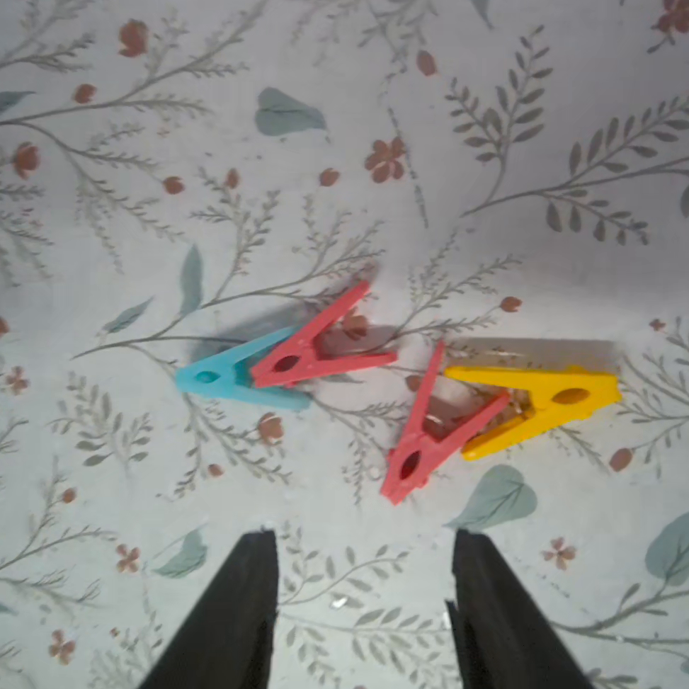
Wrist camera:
If grasping right here misses the yellow clothespin at (549, 403), was the gripper too far to the right or left in the camera view? Answer: left
If a caption for this image read 'the teal-blue clothespin at (229, 380) is on the right, the yellow clothespin at (549, 403) is on the left', would the caption contain an error? Answer: yes
